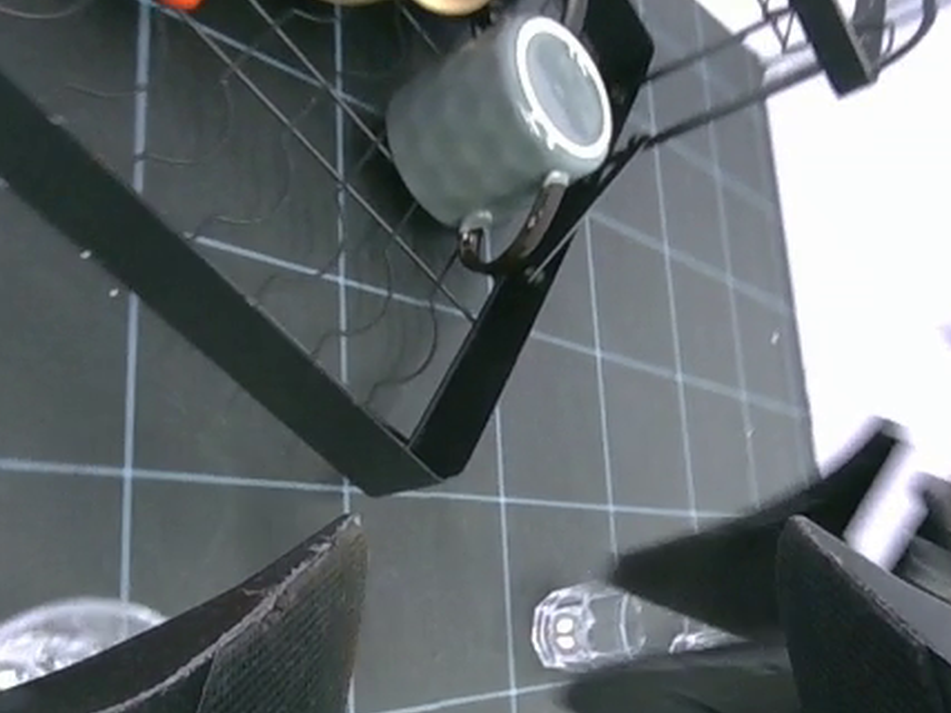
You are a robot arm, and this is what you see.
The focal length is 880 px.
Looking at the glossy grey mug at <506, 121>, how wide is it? 0.116 meters.
